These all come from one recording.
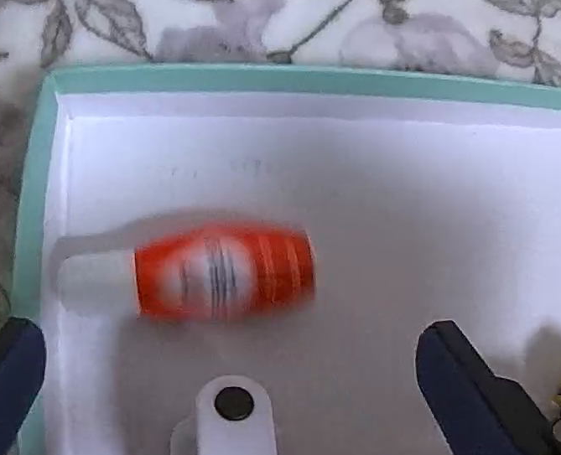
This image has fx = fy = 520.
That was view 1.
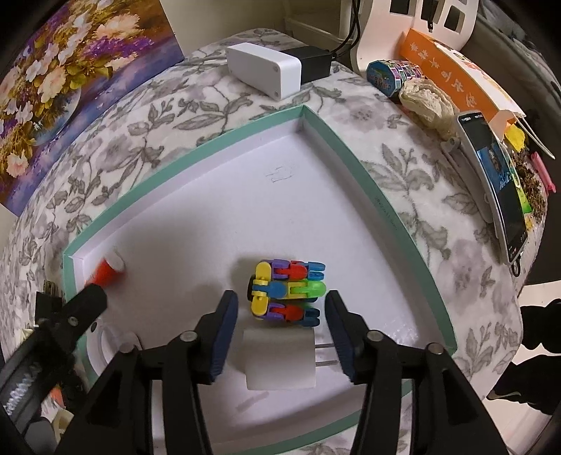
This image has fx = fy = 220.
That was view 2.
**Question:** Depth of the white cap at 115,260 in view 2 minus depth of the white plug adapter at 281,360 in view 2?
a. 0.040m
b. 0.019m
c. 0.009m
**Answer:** a

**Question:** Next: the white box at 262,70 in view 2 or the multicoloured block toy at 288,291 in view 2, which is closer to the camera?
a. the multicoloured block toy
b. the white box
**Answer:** a

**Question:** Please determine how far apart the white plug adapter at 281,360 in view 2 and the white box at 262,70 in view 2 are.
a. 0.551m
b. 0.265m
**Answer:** b

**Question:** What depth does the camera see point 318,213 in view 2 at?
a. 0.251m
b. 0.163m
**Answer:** b

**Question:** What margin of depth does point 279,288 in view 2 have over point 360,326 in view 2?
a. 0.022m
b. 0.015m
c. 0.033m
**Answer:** c

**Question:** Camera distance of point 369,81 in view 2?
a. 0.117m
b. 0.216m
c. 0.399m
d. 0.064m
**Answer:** b

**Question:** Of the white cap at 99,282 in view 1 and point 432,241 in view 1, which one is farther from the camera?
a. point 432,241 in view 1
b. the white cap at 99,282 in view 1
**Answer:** a

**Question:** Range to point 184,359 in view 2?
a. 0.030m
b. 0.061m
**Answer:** b

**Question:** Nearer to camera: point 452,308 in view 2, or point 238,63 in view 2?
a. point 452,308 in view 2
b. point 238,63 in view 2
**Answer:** a

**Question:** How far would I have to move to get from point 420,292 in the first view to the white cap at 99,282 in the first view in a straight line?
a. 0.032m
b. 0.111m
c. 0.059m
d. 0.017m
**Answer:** b

